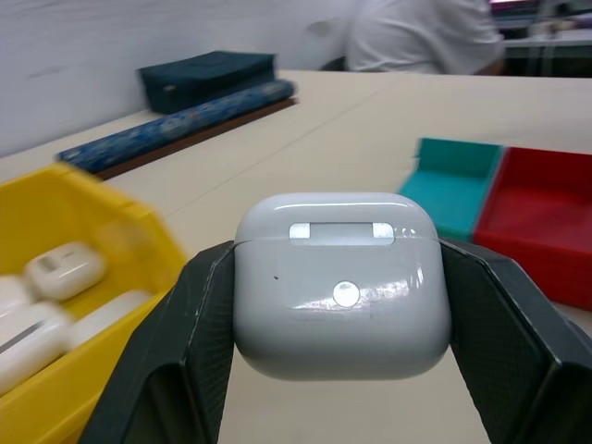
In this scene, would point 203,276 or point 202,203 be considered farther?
point 202,203

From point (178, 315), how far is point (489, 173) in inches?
12.76

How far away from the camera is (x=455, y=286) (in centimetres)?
8.4

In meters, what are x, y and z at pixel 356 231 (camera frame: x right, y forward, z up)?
(0.016, 0.089, -0.001)

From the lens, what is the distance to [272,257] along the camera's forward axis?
0.09 meters

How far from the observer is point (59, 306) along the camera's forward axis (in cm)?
24.3

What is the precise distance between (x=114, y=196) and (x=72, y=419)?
0.12 m

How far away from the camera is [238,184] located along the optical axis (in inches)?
16.30

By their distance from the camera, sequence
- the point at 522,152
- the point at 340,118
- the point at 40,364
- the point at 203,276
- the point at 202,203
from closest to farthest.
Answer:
the point at 203,276, the point at 40,364, the point at 522,152, the point at 202,203, the point at 340,118

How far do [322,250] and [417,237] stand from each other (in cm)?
2.3

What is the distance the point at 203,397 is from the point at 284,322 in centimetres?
2.2

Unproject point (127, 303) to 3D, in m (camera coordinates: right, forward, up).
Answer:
(-0.098, 0.214, -0.046)

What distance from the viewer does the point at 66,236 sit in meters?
0.28

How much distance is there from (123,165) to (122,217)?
311 mm

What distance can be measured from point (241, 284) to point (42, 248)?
10.27 inches

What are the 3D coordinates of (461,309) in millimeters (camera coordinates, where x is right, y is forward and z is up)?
(38, 81, -19)

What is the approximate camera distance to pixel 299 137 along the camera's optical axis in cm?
52.4

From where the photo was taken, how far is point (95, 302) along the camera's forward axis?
0.25 m

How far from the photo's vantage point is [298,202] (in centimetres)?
9.3

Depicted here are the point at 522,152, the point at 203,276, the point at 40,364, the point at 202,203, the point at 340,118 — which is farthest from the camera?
the point at 340,118

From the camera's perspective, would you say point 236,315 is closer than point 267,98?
Yes

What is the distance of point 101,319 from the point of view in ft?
0.68
